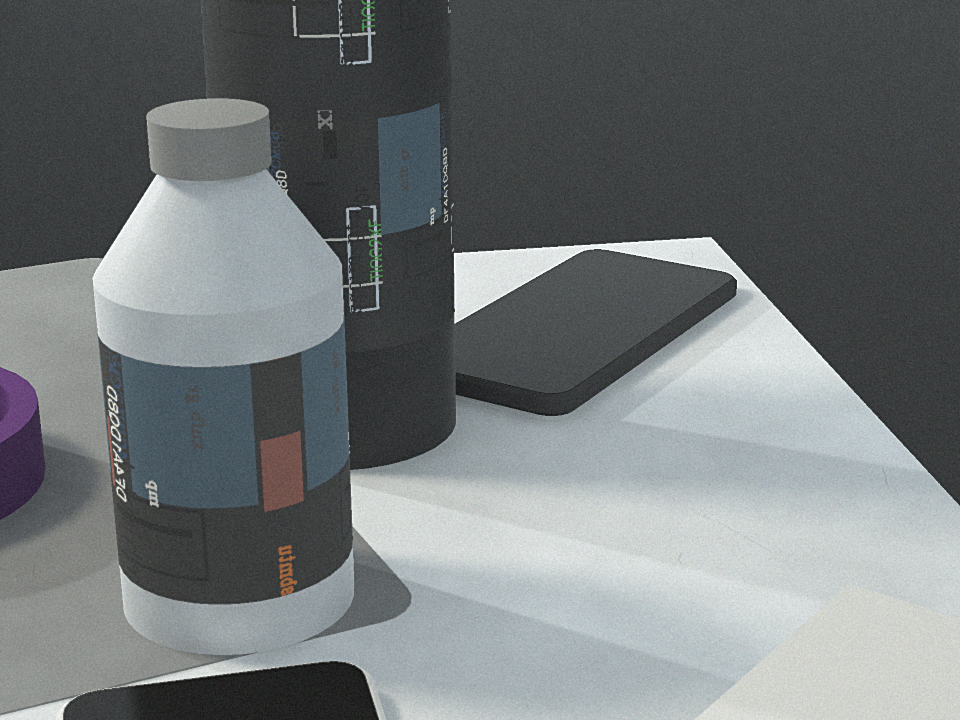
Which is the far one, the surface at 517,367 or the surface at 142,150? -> I'd go with the surface at 142,150.
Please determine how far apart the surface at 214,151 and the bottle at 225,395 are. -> Looks like 5.9 centimeters.
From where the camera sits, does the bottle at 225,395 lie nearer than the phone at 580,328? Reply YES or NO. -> YES
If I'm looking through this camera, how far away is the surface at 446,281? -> 57.4 centimeters from the camera.
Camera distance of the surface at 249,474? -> 45.2 centimeters or so.
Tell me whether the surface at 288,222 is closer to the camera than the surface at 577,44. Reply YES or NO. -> YES
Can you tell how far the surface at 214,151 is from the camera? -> It's about 43.7 centimeters away.
